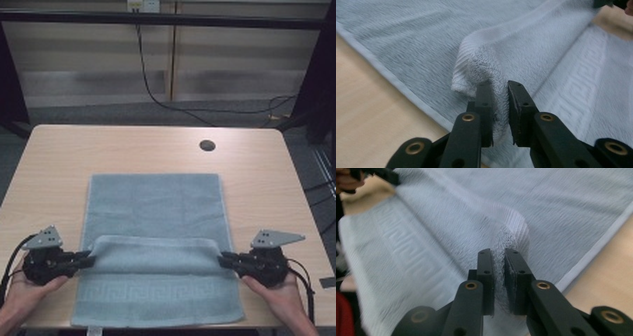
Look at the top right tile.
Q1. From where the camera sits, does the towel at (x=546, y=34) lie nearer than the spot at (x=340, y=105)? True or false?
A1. False

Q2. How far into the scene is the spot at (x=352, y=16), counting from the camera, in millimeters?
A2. Approx. 172 mm

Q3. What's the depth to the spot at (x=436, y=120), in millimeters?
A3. Approx. 111 mm

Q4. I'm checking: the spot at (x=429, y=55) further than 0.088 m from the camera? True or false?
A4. True

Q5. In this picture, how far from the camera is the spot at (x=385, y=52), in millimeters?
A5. Approx. 152 mm

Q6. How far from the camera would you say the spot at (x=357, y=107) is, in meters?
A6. Approx. 0.120 m

